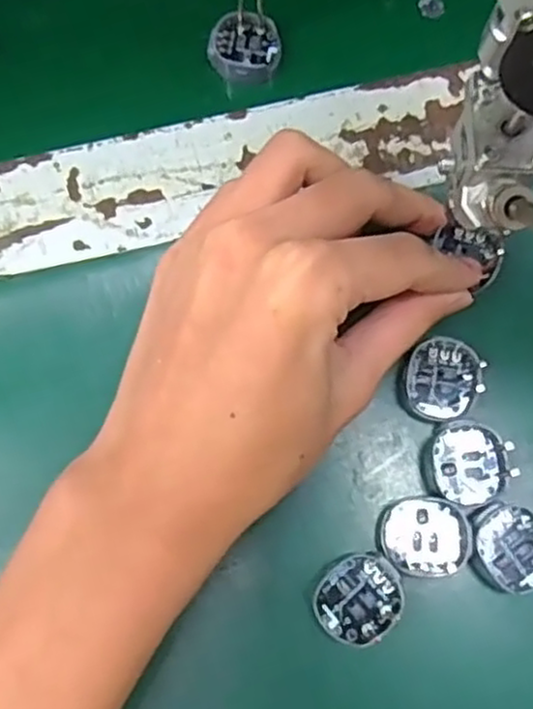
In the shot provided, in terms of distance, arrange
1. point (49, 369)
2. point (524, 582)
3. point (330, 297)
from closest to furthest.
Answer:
1. point (330, 297)
2. point (524, 582)
3. point (49, 369)

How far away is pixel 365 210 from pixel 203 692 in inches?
6.28

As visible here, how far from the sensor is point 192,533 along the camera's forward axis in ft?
0.69

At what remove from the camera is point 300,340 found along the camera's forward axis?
19.9 cm

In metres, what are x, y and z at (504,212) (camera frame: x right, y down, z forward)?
(0.062, -0.037, 0.192)

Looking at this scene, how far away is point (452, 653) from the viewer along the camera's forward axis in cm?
24.6

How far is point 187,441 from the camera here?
20.7 cm

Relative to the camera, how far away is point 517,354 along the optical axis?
0.26 metres

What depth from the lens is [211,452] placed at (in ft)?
0.68

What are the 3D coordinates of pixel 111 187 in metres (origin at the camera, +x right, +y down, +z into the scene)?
(-0.059, -0.063, 0.277)

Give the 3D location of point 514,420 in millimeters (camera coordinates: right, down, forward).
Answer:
(86, 23, 258)

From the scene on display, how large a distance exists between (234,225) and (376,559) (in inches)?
4.58

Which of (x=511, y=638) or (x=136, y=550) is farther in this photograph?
(x=511, y=638)

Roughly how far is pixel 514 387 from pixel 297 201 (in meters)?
0.10

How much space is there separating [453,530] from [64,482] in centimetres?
12.4

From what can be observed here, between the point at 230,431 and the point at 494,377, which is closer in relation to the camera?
the point at 230,431

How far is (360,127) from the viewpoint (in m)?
0.28

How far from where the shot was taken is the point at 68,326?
10.52 inches

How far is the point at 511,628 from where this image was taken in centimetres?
24.7

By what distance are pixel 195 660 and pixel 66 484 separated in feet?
0.24

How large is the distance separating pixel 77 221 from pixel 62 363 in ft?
0.18

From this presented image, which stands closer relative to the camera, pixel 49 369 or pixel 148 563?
pixel 148 563

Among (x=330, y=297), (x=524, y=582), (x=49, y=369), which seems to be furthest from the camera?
(x=49, y=369)
